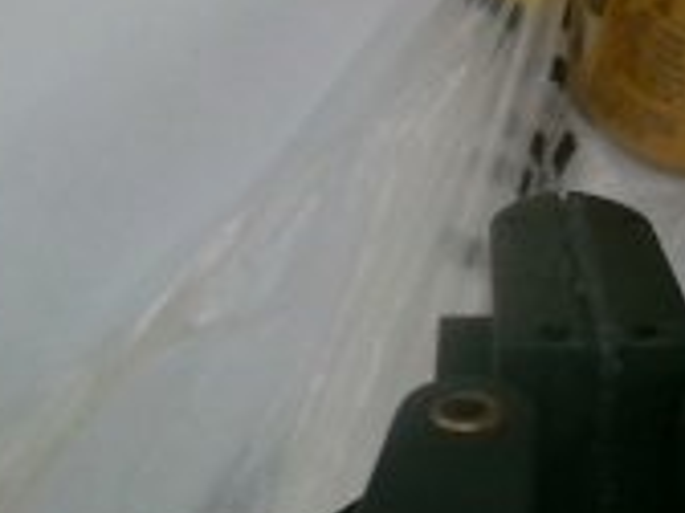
Compute the depth of pixel x=38, y=140 in camera coordinates. Answer in a sentence. The depth is 217 mm.
what is distance of pixel x=99, y=201 to the camera
Tell me briefly. Estimated at 207 mm.
Please report the distance between the lens and pixel x=59, y=209. Answer in a sentence. Pixel x=59, y=209 sits about 207 mm away.
If I'm looking through this camera, how far away is pixel x=283, y=429? Answer in a sentence. It's roughly 177 mm from the lens.
Report the depth value at pixel x=560, y=482. Tell me briefly. Maybe 79 mm.
What's the camera's distance to pixel x=458, y=278? Tell me briefly. Roughly 187 mm from the viewpoint.
Report the depth value at pixel x=360, y=449. Answer in a sentence. Its depth is about 174 mm.
